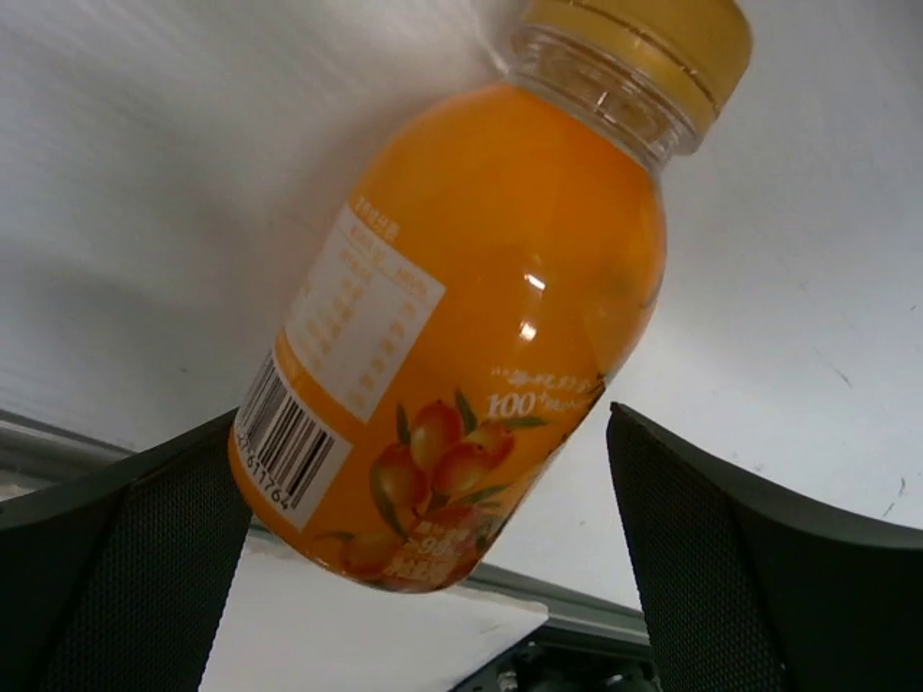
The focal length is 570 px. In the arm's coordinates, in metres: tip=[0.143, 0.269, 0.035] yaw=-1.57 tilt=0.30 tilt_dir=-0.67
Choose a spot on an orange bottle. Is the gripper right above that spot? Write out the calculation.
Orange bottle: at (462, 330)
Going straight down, the gripper lands at: (437, 417)
Offset right in the image ≈ -0.001 m
Offset up in the image ≈ 0.052 m
Image right, in the arm's axes = (cos(yaw), sin(yaw)) = (cos(-1.57), sin(-1.57)) = (0.001, -1.000)
Image up, in the arm's axes = (-sin(yaw), cos(yaw)) = (1.000, 0.001)
Move = offset right · image right + offset up · image up = -0.001 · (0.001, -1.000) + 0.052 · (1.000, 0.001) = (0.052, 0.001) m
Target = tip + move = (0.143, 0.269) + (0.052, 0.001) = (0.195, 0.270) m
Distance to move = √(0.052² + 0.001²) = 0.052 m
Lined up (within 0.02 m)? 0.052 ≥ 0.02, so no
